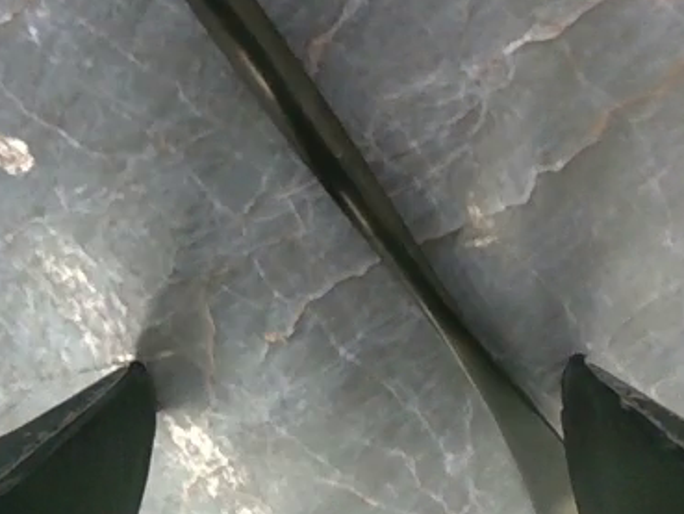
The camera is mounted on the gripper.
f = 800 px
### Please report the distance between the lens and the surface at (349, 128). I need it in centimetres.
The depth is 14 cm.

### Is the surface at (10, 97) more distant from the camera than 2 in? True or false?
True

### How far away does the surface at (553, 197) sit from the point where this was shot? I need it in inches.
About 6 in from the camera.

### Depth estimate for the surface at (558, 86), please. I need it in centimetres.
I'd say 14 cm.

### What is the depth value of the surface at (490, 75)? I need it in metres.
I'd estimate 0.13 m.

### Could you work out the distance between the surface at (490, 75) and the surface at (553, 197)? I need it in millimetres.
I get 24 mm.

